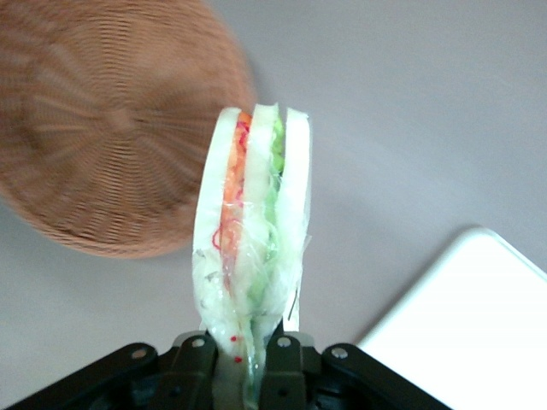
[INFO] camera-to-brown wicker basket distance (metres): 0.367
